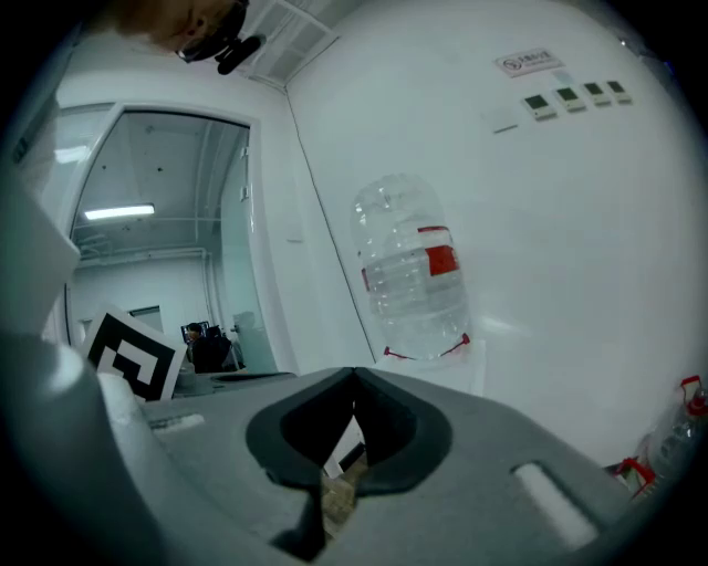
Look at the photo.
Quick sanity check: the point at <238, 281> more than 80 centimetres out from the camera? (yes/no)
Yes
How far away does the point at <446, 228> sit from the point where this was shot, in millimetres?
352 millimetres
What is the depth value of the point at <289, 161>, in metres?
0.943 metres
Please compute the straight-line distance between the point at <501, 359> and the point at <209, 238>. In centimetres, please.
492.1 centimetres
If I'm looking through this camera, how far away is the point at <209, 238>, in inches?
123.0 inches
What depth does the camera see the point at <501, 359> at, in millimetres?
395 millimetres
